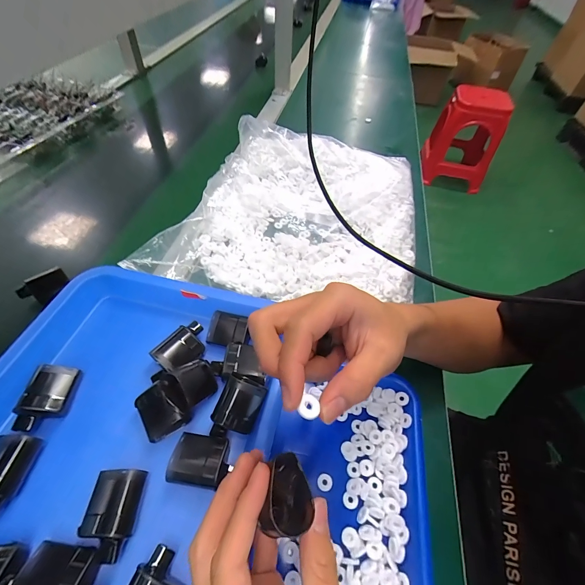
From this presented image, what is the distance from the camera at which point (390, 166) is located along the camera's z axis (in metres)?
0.559

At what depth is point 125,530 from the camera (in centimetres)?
21.3

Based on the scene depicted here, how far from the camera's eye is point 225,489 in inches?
6.82

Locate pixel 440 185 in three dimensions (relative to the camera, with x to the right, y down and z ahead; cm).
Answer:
(95.8, -69.2, 194.2)

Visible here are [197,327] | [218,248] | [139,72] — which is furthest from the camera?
[139,72]

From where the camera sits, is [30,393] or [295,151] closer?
[30,393]

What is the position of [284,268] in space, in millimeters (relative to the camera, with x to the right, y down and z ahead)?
(-12, -35, 427)

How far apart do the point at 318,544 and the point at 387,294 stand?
30.6cm

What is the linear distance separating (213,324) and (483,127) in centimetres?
220.1

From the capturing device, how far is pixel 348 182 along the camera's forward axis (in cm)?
54.3

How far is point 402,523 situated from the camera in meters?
0.251

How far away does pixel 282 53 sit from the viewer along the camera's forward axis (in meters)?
0.776

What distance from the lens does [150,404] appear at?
268mm

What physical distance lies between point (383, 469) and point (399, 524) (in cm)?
4.1

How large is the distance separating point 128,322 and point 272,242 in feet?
0.743

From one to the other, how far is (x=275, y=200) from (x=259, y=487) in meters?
0.443

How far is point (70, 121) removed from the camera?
0.631 metres

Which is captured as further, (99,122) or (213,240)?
(99,122)

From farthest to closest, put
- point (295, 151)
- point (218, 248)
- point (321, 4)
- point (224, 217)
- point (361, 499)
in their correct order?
point (321, 4)
point (295, 151)
point (224, 217)
point (218, 248)
point (361, 499)

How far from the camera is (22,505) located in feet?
0.770

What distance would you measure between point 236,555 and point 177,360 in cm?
18.5

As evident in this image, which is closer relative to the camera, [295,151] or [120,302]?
[120,302]

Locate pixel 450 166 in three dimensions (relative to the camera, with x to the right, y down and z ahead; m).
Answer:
(0.994, -0.797, 1.892)
